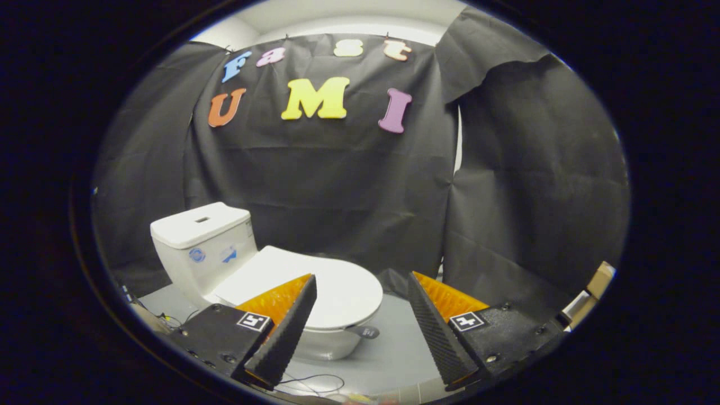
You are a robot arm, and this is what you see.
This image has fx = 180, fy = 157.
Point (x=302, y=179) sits 40 in from the camera.
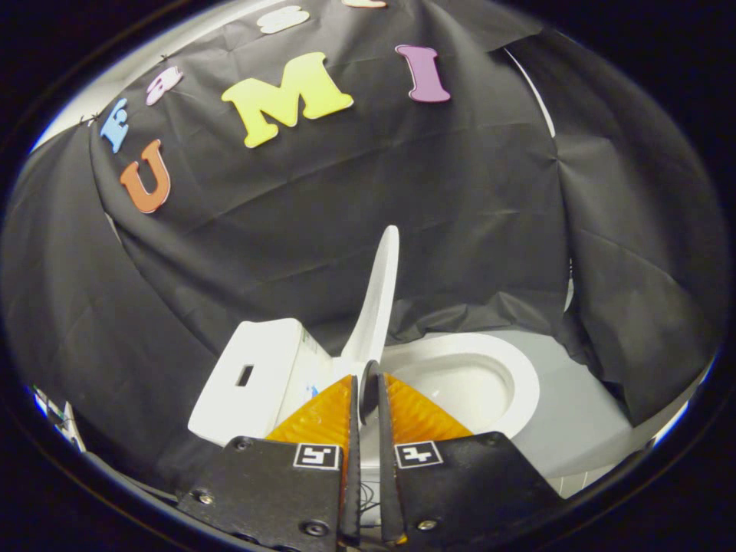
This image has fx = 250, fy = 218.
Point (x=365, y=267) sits 40 in from the camera.
